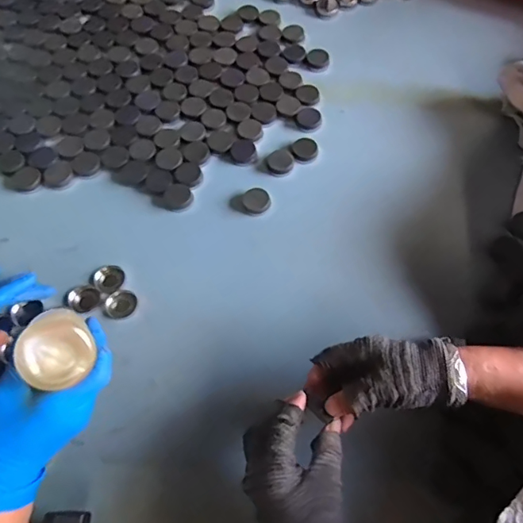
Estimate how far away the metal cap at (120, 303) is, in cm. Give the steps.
Edges: (103, 305), (137, 304)
True size ≈ 3.9 cm
Apparent size = √((137 − 103)² + (305 − 304)²) = 34 px
Focal length ≈ 460 px
Depth = focal length × true size ÷ apparent size = 460 × 3.9 ÷ 34 = 52.8 cm
